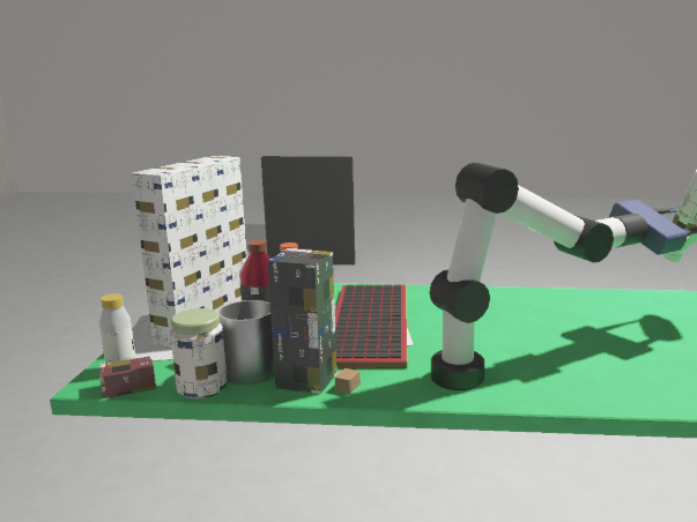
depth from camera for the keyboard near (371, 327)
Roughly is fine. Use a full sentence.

From the lens, the keyboard near (371, 327) is about 1159 mm away.

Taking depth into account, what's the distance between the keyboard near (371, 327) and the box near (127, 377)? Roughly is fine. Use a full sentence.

The straight-line distance between the keyboard near (371, 327) and the box near (127, 377) is 395 mm.

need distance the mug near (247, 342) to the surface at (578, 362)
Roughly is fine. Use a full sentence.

In the real scene, the mug near (247, 342) and the surface at (578, 362) are separated by 510 mm, point to point.

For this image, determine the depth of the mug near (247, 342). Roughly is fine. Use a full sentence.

The mug near (247, 342) sits 989 mm from the camera.

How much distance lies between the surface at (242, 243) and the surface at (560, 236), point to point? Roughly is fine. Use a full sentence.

Measured point to point, the surface at (242, 243) and the surface at (560, 236) are 575 mm apart.

